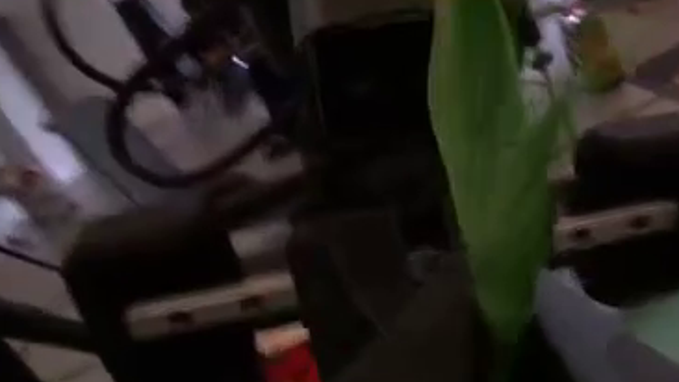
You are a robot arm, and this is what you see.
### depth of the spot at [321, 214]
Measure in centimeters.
17.7 centimeters or so.

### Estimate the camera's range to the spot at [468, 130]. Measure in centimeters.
Maybe 7.9 centimeters.

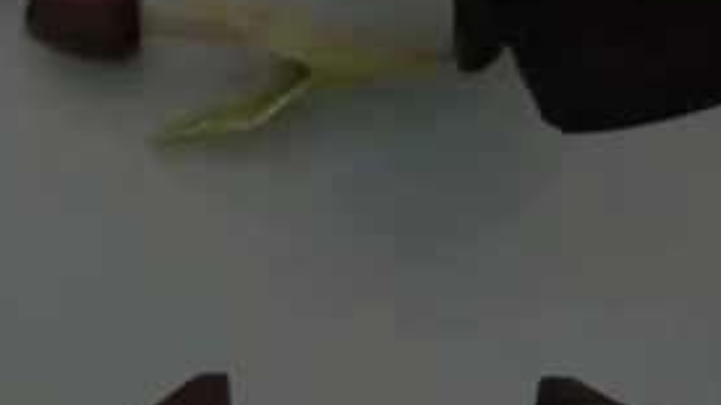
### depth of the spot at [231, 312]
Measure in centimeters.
31.6 centimeters or so.

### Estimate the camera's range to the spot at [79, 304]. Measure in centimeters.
Maybe 30.8 centimeters.

